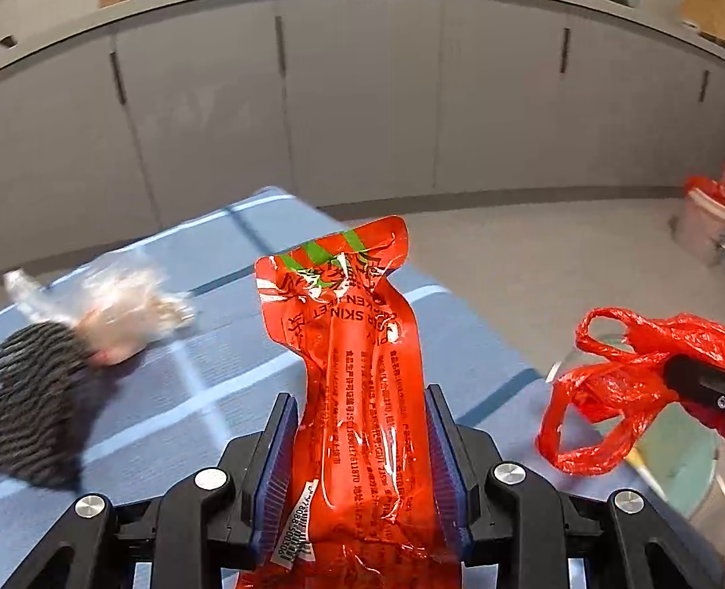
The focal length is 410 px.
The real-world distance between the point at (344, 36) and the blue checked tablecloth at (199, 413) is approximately 98.4 cm.
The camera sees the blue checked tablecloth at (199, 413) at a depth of 24.0 cm.
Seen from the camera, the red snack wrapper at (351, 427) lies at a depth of 11.1 cm.
